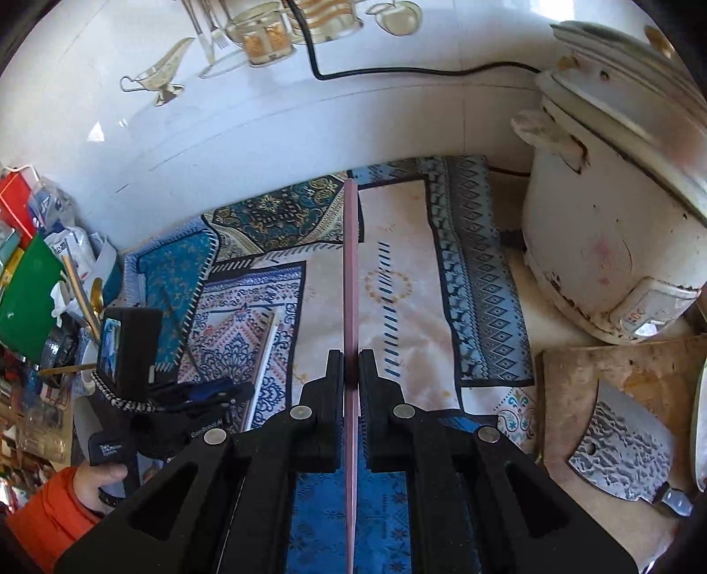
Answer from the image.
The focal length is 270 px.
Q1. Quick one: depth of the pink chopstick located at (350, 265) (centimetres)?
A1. 13.2

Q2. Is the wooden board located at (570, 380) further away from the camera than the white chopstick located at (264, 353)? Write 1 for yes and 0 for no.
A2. 0

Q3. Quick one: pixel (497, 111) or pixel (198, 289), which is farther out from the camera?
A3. pixel (198, 289)

